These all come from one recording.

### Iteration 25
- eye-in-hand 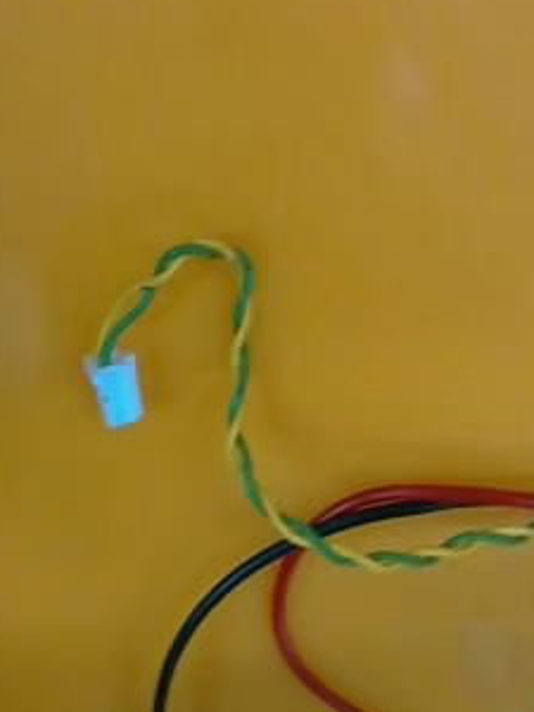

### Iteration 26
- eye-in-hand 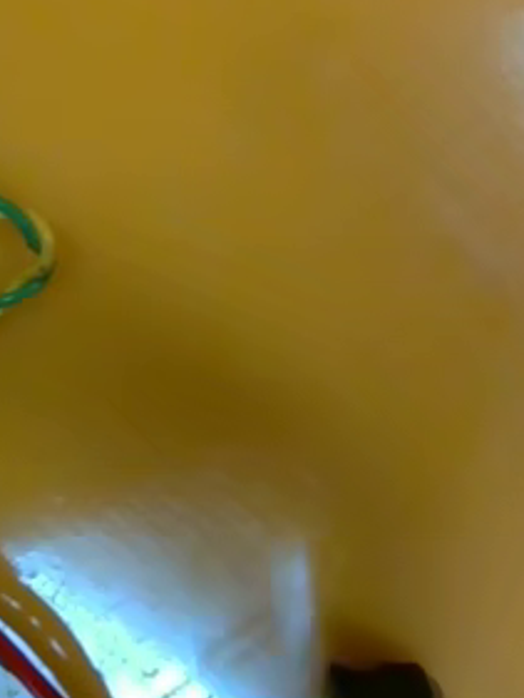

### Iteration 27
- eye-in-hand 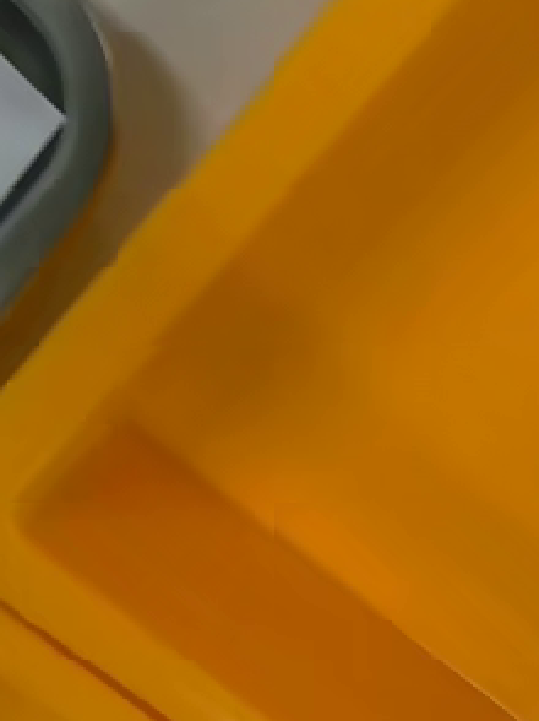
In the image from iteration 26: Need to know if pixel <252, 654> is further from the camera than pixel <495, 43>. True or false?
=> True.
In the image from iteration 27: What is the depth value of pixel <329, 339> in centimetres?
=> 25.7 cm.
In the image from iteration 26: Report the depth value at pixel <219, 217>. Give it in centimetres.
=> 8.2 cm.
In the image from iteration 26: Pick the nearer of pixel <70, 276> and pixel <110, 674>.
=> Pixel <70, 276>.
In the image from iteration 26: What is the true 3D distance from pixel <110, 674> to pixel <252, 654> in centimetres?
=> 1.5 cm.
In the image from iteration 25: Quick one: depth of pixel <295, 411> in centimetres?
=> 11.8 cm.
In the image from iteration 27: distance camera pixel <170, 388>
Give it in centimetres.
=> 26.7 cm.
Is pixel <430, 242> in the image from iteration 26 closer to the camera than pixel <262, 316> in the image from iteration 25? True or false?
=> True.
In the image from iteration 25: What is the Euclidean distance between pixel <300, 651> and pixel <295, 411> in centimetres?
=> 3.9 cm.
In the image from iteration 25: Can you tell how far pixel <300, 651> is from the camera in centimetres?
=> 13.3 cm.
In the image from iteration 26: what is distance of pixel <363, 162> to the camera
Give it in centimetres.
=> 8.2 cm.
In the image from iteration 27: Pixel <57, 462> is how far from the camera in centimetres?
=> 20.5 cm.
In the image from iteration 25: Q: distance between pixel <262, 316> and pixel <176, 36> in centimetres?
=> 3.2 cm.
